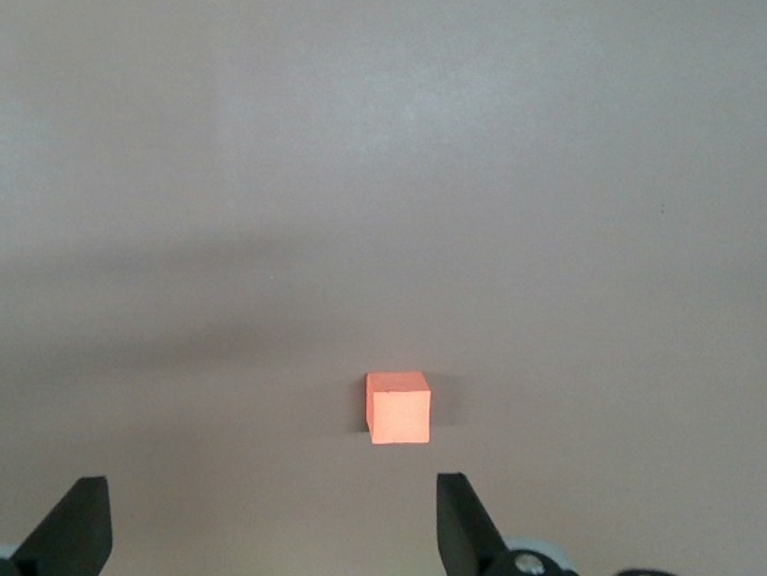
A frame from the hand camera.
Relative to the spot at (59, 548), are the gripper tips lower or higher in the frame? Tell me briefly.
In the frame, the gripper tips appear higher than the spot at (59, 548).
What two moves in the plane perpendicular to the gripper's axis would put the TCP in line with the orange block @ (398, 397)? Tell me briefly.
Move the gripper 108 mm right and 114 mm down.
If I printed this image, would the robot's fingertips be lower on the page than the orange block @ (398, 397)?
Yes.
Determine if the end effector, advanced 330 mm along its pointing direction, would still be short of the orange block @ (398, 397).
yes
